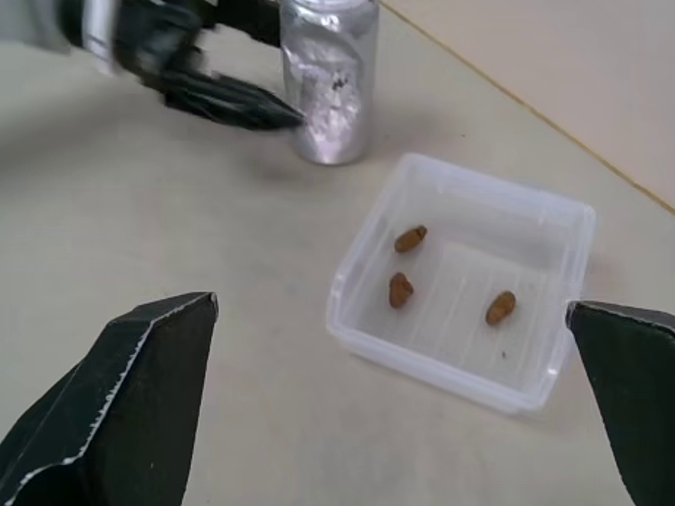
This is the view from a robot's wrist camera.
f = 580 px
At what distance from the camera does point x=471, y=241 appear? Approximately 31.5 cm.
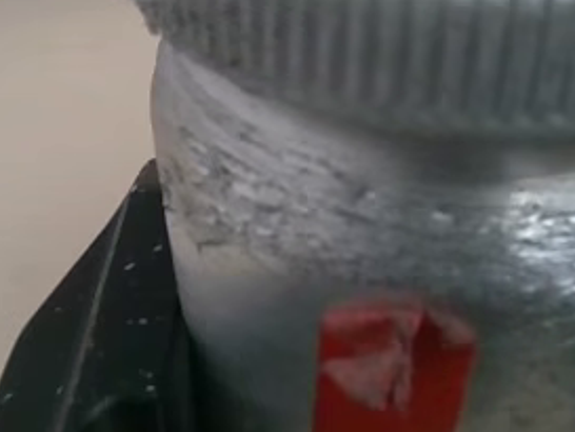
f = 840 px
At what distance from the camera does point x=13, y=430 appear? Approximately 6.1 cm.
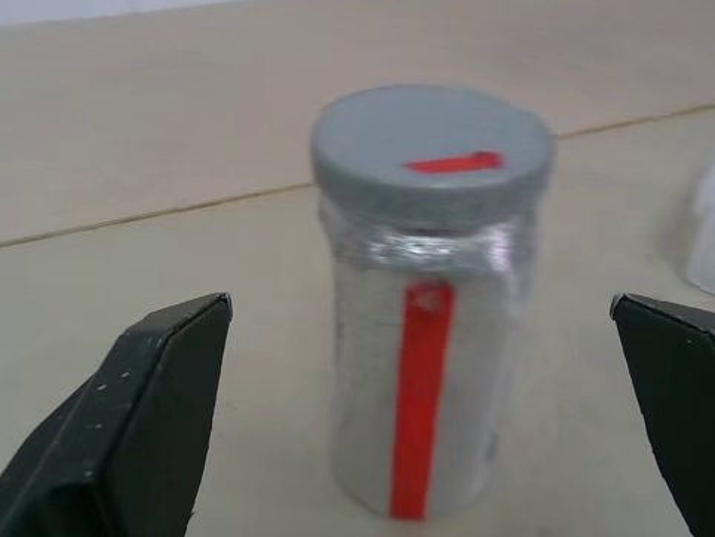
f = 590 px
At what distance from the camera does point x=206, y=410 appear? Approximately 9.1 cm.
